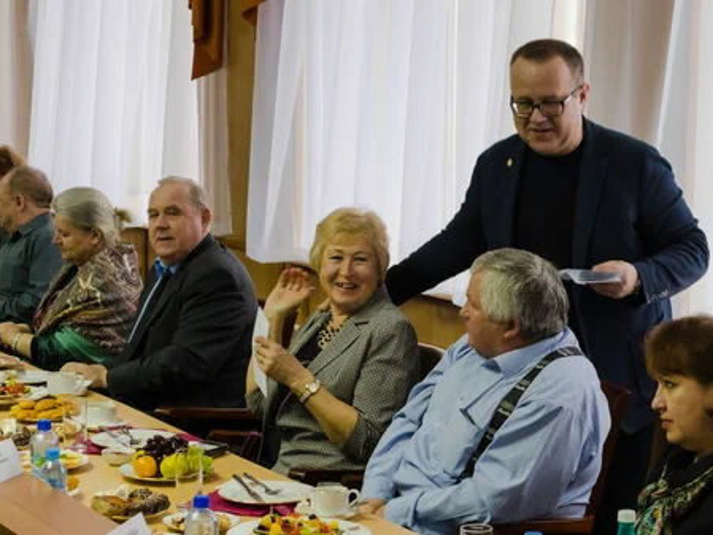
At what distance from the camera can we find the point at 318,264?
368 cm

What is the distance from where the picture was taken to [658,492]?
256 centimetres

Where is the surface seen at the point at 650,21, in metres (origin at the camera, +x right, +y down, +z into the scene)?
(0.85, -0.71, 4.05)

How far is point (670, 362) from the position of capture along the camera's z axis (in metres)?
2.50

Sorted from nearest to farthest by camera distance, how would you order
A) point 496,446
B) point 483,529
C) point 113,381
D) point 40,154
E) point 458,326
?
point 483,529
point 496,446
point 113,381
point 458,326
point 40,154

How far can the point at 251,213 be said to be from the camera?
6.10 meters

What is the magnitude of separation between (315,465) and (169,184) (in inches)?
48.3

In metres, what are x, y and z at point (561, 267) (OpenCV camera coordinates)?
(0.51, 0.00, 3.49)

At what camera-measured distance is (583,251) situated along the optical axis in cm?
340

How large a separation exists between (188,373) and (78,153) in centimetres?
375

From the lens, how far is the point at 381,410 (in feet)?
11.5

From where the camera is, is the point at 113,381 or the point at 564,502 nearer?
the point at 564,502

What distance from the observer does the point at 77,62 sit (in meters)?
7.67

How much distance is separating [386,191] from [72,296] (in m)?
1.31

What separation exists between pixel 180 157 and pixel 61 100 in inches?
54.8

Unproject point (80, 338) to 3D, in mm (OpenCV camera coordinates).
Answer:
(-947, 245, 4748)

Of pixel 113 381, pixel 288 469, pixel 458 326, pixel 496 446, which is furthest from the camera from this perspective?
pixel 458 326

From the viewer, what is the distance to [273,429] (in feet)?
12.4

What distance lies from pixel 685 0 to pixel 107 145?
4191 mm

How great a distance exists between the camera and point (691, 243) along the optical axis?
10.9 ft

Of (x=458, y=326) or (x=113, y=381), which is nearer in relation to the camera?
(x=113, y=381)

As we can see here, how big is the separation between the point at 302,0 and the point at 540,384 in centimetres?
314

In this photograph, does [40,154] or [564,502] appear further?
[40,154]
